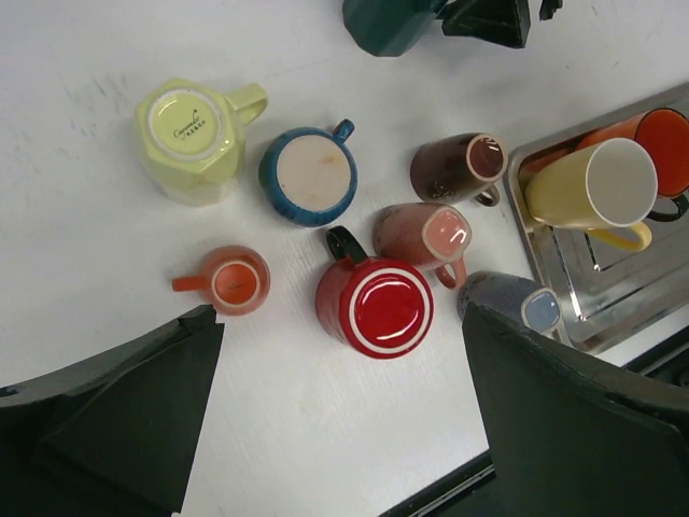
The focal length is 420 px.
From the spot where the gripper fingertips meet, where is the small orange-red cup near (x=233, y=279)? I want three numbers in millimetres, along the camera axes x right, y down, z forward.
(-90, -6, 187)
